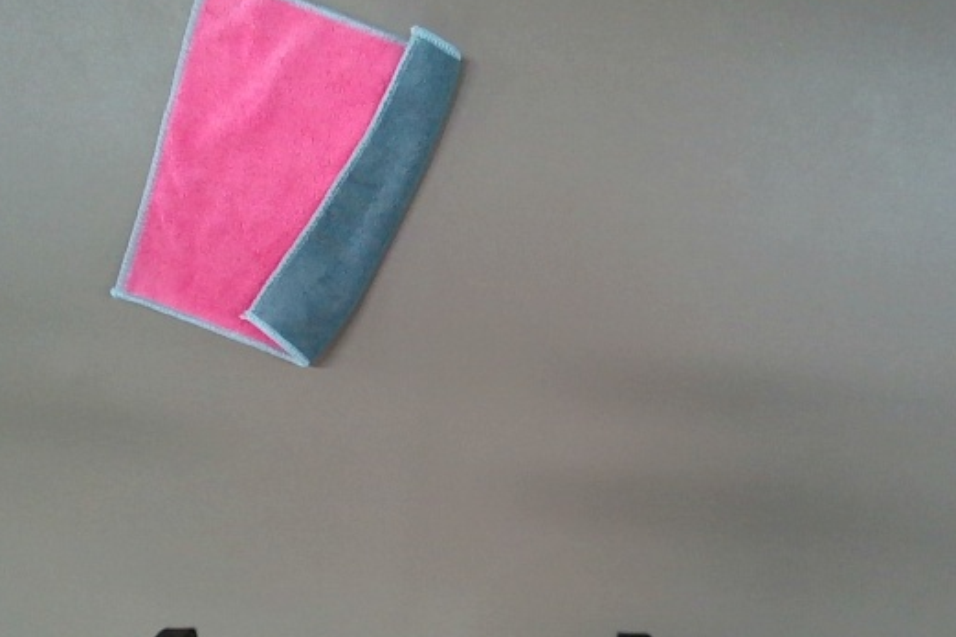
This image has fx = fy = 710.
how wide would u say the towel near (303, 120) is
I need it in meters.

Approximately 0.183 m.

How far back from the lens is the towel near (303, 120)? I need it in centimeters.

Estimated at 50.2 cm.

